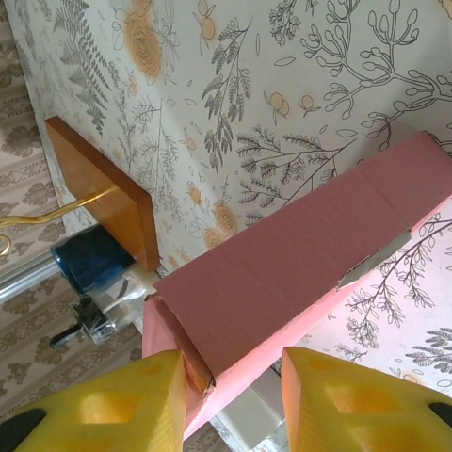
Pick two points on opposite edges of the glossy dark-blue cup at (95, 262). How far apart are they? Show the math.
Physical size ≈ 8.3 cm
Edge pixels: (74, 235), (111, 284)
Size in pixels = √((111 − 74)² + (284 − 235)²) = 61 px
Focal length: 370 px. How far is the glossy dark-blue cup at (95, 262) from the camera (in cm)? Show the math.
Distance = focal length × physical size ÷ size in pixels = 370 × 8.3 ÷ 61 = 50.3 cm
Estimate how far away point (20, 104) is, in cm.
55.1
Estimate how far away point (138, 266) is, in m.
0.493
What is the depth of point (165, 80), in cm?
26.6
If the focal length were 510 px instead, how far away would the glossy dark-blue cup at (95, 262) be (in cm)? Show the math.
Distance = focal length × physical size ÷ size in pixels = 510 × 8.3 ÷ 61 = 69.4 cm
